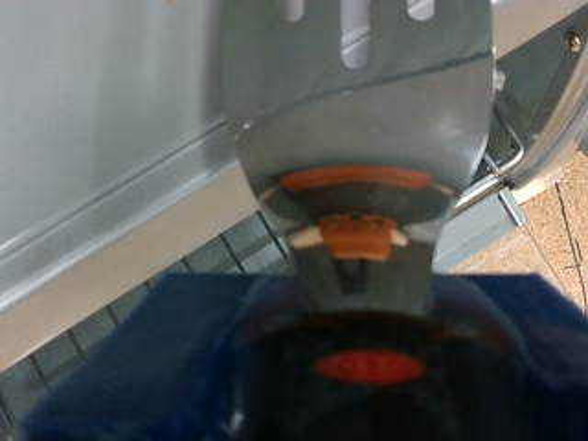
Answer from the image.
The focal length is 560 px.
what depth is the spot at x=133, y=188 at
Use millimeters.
approx. 124 millimeters
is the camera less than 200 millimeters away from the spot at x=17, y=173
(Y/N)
Y
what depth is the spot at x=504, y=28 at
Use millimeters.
approx. 140 millimeters
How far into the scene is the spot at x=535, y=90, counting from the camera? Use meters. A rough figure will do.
approx. 0.22 meters
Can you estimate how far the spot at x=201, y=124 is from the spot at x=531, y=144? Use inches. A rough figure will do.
approx. 7 inches
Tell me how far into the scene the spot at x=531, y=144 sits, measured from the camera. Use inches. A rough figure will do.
approx. 9 inches
